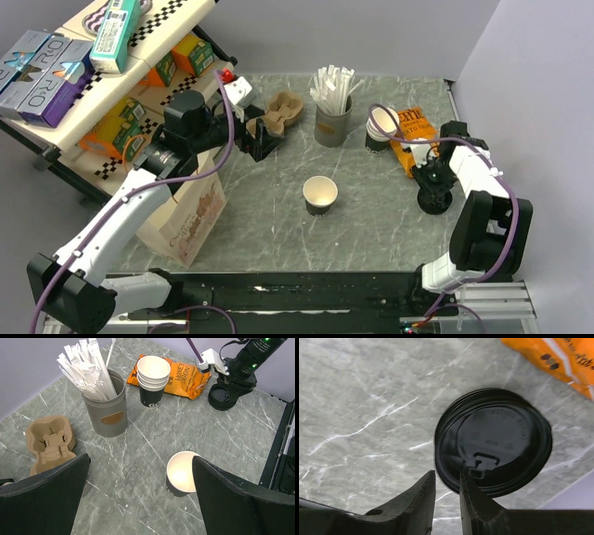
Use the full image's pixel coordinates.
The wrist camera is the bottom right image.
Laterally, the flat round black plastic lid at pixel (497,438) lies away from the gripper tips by 39 millimetres to the right.
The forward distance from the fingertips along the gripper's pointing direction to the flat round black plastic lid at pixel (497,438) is 30 millimetres.
